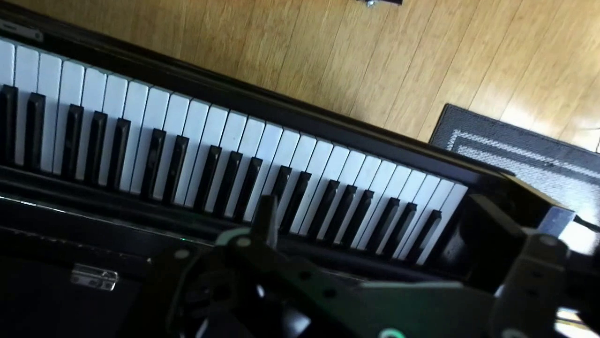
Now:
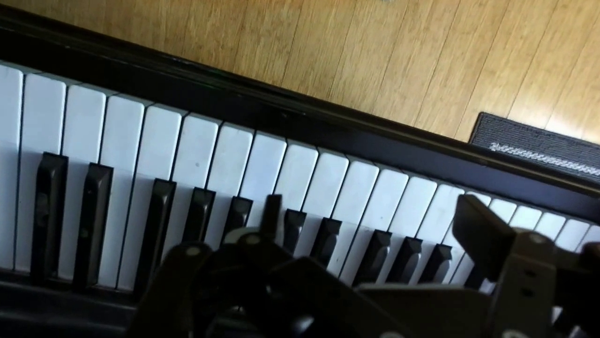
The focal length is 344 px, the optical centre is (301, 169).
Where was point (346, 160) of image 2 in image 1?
[314, 140]
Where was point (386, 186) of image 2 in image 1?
[336, 155]
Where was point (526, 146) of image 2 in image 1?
[483, 133]
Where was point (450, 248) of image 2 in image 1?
[373, 192]
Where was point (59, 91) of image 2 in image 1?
[165, 96]
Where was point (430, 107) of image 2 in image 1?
[404, 98]
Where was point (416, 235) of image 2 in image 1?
[353, 184]
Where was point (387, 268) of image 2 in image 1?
[336, 201]
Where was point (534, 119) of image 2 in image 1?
[491, 112]
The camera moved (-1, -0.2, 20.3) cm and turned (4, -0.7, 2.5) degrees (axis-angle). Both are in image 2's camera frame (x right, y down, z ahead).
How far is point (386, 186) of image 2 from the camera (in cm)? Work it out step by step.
Match in image 1: (336, 155)
Lens distortion: small
Corrected for the turn = (336, 155) rotated by (-4, 0.7, -2.5) degrees = (340, 177)
Parallax in x = 340 − 386 = -46 px
Pixels from centre = 340 − 301 = 39 px
Depth = (focal length × move right − pixels from centre × move ahead) ÷ parallax = (344 × (-1) − 39 × 20.3) ÷ (-46) = (-344 − 791.7) ÷ (-46) = -1135.7 ÷ (-46) = 24.7 cm
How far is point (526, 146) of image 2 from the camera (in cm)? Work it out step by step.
Match in image 1: (483, 133)
Lens distortion: small
Corrected for the turn = (483, 133) rotated by (-4, 0.7, -2.5) degrees = (486, 149)
Parallax in x = 486 − 526 = -40 px
Pixels from centre = 486 − 301 = 185 px
Depth = (focal length × move right − pixels from centre × move ahead) ÷ parallax = (344 × (-1) − 185 × 20.3) ÷ (-40) = (-344 − 3755.5) ÷ (-40) = -4099.5 ÷ (-40) = 102.5 cm
